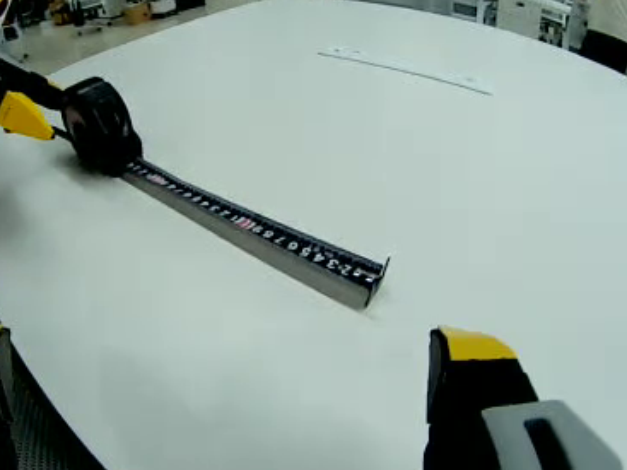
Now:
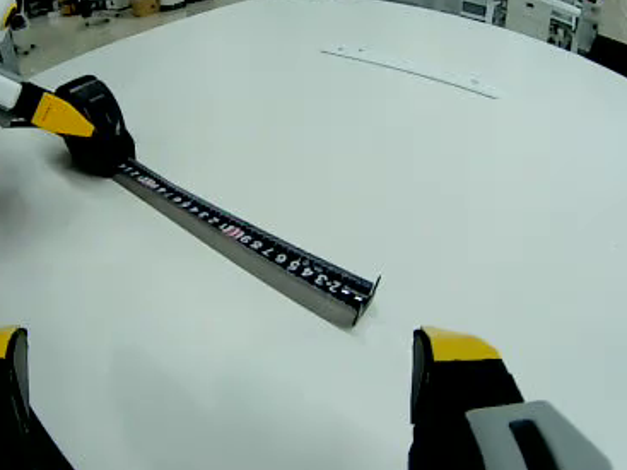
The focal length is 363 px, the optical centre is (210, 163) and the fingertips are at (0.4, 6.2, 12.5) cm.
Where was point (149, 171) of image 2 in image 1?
[158, 169]
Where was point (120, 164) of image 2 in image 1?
[128, 164]
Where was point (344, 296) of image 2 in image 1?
[356, 278]
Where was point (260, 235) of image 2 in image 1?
[271, 224]
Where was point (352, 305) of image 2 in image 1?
[364, 286]
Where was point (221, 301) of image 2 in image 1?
[235, 289]
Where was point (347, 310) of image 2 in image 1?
[359, 291]
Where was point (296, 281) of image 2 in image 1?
[308, 266]
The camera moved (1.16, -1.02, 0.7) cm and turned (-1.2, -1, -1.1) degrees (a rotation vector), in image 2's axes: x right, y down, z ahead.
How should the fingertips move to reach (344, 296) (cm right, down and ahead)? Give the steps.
Match in image 1: (356, 278)
Lens distortion: large, but it mostly cancels out here
Corrected for the turn = (356, 278) rotated by (1.2, 1, 1.1) degrees = (360, 273)
Shift in y = 273 - 296 = -23 px
Pixels from centre = 273 - 163 = 110 px
Depth = (focal length * move down - pixels from centre * move ahead) / shift = (363 * (-1.02) - 110 * 0.7) / (-23) = (-370.26 - 77) / (-23) = -447.26 / (-23) = 19.4 cm
Right of the camera: about 8.0 cm
Down from the camera: about 7.9 cm
Offset = (right, down, depth) - fingertips = (8.0, 7.9, 19.4) - (0.4, 6.2, 12.5) = (7.6, 1.7, 6.9) cm
Would the fingertips close on that exact spot? no
